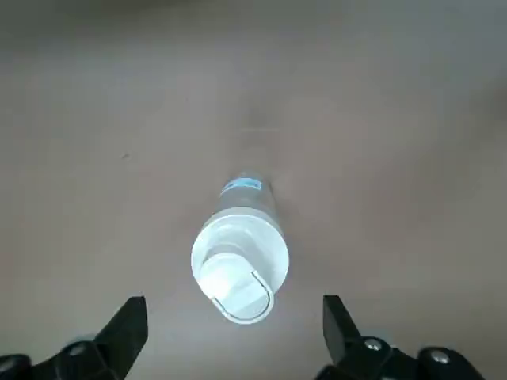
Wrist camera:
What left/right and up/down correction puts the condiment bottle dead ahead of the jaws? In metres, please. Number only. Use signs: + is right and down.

[0.002, -0.020]

